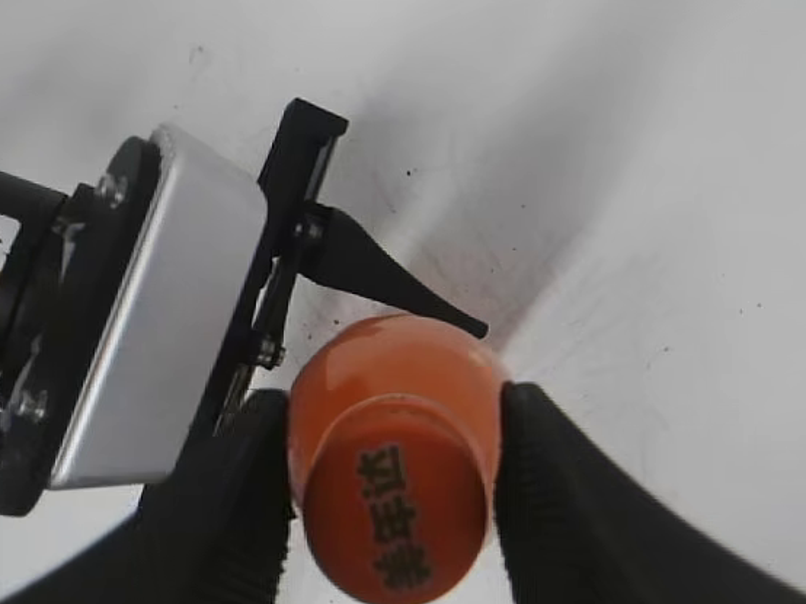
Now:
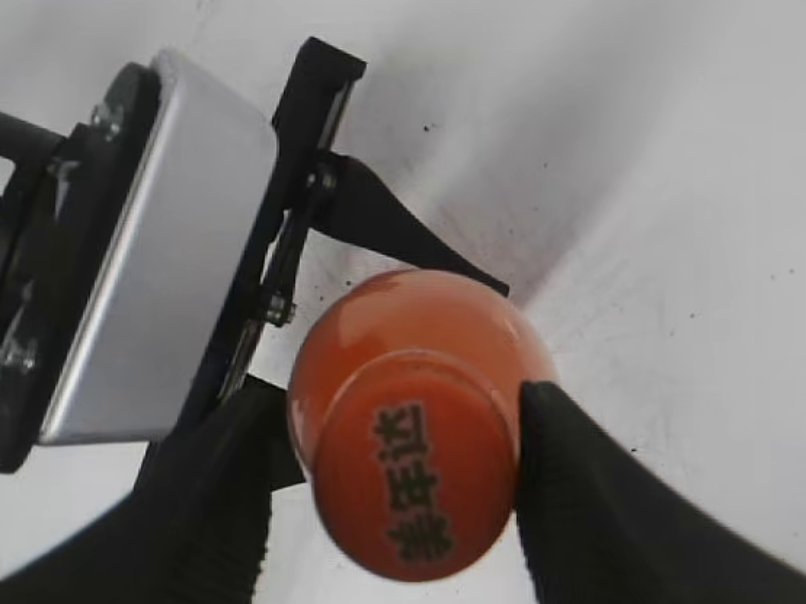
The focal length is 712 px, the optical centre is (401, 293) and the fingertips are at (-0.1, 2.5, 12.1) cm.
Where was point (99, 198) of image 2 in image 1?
[104, 261]
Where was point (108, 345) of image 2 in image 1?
[113, 395]
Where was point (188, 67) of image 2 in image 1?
[185, 140]
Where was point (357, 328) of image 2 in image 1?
[342, 372]
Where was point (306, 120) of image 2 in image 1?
[292, 175]
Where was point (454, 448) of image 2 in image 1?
[430, 485]
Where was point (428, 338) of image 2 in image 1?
[407, 382]
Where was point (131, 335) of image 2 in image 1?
[134, 385]
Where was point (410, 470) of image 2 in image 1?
[391, 505]
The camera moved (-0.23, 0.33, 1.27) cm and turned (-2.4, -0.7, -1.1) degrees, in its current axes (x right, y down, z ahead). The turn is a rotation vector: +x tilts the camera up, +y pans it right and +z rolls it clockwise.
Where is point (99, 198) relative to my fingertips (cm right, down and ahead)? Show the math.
In image 1: (104, 261)
Lens distortion: small
Without the rotation = (104, 261) rotated by (2.4, 0.7, 1.1) degrees = (114, 226)
Shift in y = 226 − 198 = 28 px
Pixels from centre = 226 − 293 = -67 px
Depth = (focal length × move down − pixels from centre × move ahead) ÷ shift = (712 × 0.33 − (-67) × 1.27) ÷ 28 = (234.96 − (-85.09)) ÷ 28 = 320.05 ÷ 28 = 11.4 cm
Right of the camera = (x − centre x) × depth ÷ focal length = (99 − 401) × 11.4 ÷ 712 = -4.8 cm
Down from the camera = (y − centre y) × depth ÷ focal length = (198 − 293) × 11.4 ÷ 712 = -1.5 cm
From the fingertips = (right, down, depth) − fingertips = (-4.8, -1.5, 11.4) − (-0.1, 2.5, 12.1) = (-4.7, -4.0, -0.7) cm
If I closed now, would that point be between the fingertips? no
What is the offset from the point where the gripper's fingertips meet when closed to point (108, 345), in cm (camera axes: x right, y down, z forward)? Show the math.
In image 1: (113, 395)
Lens distortion: small
Without the rotation = (113, 395) rotated by (2.4, 0.7, 1.1) degrees = (123, 359)
Shift in x = 123 − 108 = 15 px
Pixels from centre = 123 − 401 = -278 px
Depth = (focal length × move right − pixels from centre × move ahead) ÷ shift = (712 × (-0.23) − (-278) × 1.27) ÷ 15 = (-163.76 − (-353.06)) ÷ 15 = 189.3 ÷ 15 = 12.6 cm
Right of the camera = (x − centre x) × depth ÷ focal length = (108 − 401) × 12.6 ÷ 712 = -5.2 cm
Down from the camera = (y − centre y) × depth ÷ focal length = (345 − 293) × 12.6 ÷ 712 = 0.9 cm
From the fingertips = (right, down, depth) − fingertips = (-5.2, 0.9, 12.6) − (-0.1, 2.5, 12.1) = (-5.1, -1.6, 0.5) cm
If I closed now, would that point be between the fingertips? no
